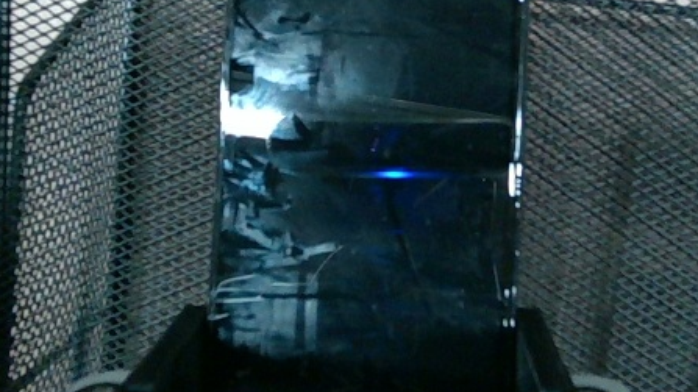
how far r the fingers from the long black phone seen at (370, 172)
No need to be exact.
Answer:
5 cm
